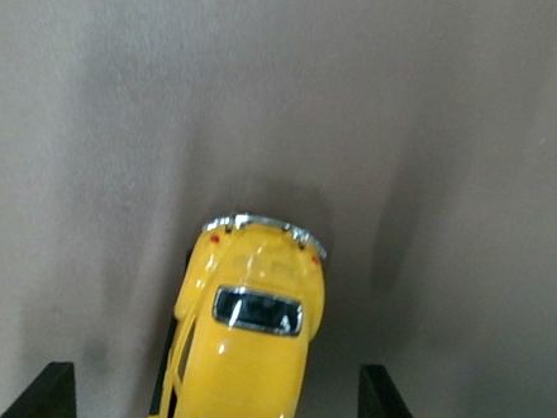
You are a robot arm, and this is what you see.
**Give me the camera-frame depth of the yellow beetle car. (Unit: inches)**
roughly 5.1 inches

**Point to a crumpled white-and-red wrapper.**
I can't tell, because I don't see any crumpled white-and-red wrapper.

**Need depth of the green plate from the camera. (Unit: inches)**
I can't answer that: there isn't a green plate in the photo.

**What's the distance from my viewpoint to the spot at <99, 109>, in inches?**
roughly 5.9 inches

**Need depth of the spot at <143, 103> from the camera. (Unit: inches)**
roughly 6.0 inches

